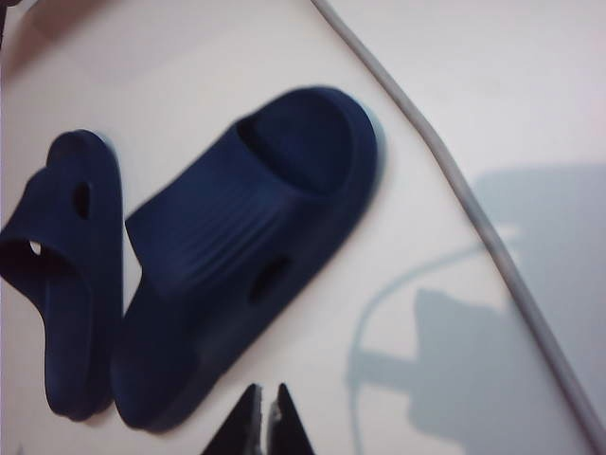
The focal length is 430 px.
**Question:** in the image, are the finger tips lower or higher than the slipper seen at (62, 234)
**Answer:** The finger tips are lower in the image.

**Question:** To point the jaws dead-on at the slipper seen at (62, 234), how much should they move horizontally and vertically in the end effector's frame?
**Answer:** You'd move 20.6 centimetres left and 11.7 centimetres down.

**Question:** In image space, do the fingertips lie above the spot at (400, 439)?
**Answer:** Yes.

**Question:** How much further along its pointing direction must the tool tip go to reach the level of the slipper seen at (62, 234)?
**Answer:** 24.4 centimetres ahead.

